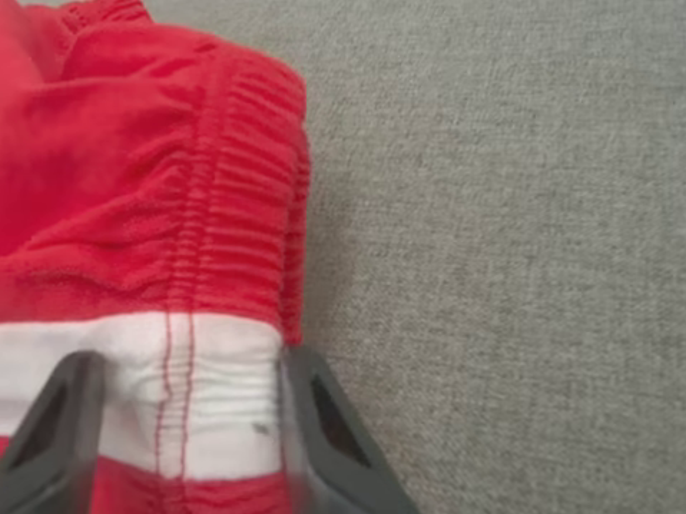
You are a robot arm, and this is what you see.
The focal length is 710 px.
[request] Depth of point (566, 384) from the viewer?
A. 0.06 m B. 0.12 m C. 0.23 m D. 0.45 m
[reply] B
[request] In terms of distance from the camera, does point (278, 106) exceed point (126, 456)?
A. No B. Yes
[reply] B
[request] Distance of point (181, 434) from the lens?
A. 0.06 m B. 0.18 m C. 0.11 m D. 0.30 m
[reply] C
